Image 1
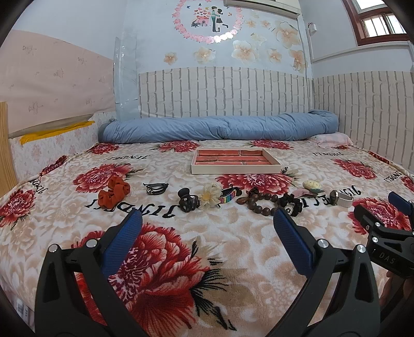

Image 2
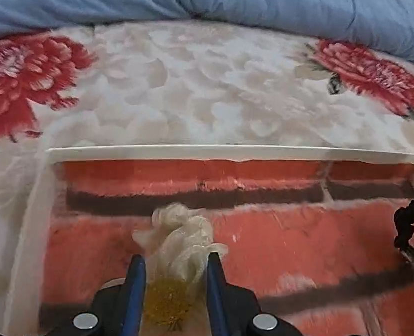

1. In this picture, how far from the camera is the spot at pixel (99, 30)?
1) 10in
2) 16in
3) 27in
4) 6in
2)
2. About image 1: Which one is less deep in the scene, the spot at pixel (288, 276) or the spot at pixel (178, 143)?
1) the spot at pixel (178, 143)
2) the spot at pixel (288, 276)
2)
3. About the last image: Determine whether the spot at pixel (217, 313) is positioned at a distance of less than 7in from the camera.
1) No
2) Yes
2)
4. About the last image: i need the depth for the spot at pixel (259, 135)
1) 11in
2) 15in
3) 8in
1)
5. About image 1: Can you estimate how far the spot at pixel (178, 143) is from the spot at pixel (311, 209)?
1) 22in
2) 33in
2)
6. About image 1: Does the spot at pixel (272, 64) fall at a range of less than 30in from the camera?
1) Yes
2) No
2)
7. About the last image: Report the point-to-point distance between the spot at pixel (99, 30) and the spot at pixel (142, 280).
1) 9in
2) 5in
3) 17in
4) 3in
3)
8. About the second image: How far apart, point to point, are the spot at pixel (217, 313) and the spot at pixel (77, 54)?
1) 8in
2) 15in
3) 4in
2)
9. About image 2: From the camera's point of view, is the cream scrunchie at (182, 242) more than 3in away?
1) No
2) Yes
2)
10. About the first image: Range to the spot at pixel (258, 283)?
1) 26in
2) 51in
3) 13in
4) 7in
4)
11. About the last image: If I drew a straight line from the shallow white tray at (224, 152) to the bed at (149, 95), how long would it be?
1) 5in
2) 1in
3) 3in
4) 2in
1)
